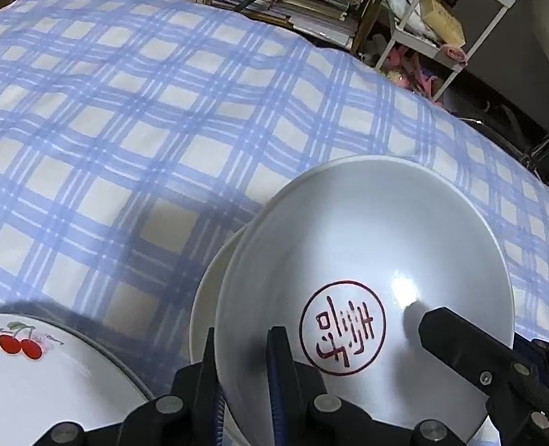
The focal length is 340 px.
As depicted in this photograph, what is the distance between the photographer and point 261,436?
93mm

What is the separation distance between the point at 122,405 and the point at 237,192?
15.0 centimetres

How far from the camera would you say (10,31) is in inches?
10.47

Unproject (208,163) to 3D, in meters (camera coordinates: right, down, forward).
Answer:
(-0.045, -0.042, 0.234)

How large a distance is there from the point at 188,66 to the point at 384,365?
27.8 cm

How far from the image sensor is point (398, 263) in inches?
5.69

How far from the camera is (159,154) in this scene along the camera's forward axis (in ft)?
0.754

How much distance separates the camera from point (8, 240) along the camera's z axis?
0.179 meters

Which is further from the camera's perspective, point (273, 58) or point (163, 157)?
point (273, 58)

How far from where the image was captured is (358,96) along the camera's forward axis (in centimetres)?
31.3

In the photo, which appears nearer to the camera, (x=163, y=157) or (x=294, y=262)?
(x=294, y=262)

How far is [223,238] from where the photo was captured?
21.4 centimetres

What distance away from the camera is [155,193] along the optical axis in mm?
215

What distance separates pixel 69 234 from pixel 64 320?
55 mm

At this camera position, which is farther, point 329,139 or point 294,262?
point 329,139

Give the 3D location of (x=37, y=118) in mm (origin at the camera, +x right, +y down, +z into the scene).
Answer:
(-187, -89, 220)

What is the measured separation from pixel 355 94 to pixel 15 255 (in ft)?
1.042

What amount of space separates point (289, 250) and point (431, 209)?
0.198ft

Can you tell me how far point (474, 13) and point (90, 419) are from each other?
1.374 m

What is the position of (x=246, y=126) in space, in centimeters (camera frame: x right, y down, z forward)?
(-2.1, -7.5, 25.7)

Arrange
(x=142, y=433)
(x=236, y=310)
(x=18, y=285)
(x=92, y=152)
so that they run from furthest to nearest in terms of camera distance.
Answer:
(x=92, y=152) → (x=18, y=285) → (x=236, y=310) → (x=142, y=433)

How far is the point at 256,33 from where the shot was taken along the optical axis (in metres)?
0.326

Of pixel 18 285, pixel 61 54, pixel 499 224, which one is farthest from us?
pixel 499 224
